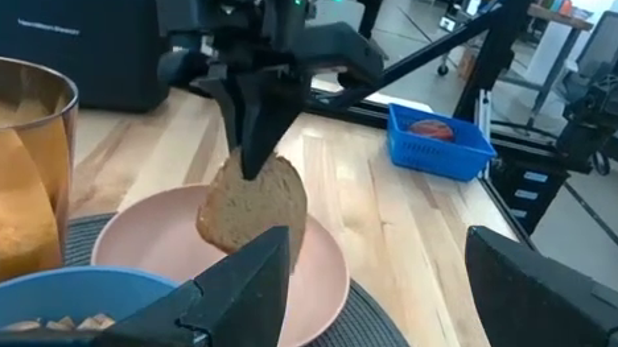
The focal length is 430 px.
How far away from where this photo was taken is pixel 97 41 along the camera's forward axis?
19.95 inches

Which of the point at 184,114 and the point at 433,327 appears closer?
the point at 433,327

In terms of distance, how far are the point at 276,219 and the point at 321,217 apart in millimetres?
153

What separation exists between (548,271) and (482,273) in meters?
0.02

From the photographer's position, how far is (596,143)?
73.8 centimetres

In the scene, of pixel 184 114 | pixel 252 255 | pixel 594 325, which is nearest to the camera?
pixel 594 325

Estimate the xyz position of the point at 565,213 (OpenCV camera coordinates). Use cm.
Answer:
(156.6, 24.2, 249.0)

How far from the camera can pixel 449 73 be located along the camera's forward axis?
4087mm

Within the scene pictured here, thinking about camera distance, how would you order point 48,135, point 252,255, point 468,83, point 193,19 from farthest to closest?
point 468,83 → point 193,19 → point 48,135 → point 252,255

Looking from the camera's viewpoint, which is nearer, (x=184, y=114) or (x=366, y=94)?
(x=184, y=114)

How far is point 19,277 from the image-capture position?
0.23m

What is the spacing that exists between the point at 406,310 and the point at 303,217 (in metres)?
0.13

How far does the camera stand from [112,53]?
0.52 meters

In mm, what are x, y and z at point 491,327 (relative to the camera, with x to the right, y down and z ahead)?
(40, 34, 90)

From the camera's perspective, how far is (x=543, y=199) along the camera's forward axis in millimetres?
787

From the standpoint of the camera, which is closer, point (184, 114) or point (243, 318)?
point (243, 318)

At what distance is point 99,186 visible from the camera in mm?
436

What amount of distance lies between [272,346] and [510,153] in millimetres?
756

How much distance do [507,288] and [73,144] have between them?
23.9 centimetres

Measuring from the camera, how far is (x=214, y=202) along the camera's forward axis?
30.0 cm

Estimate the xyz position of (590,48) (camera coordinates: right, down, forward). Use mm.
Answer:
(2269, -1010, 3252)

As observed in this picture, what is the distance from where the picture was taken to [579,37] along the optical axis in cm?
334.8

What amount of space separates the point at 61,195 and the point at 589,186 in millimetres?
3431
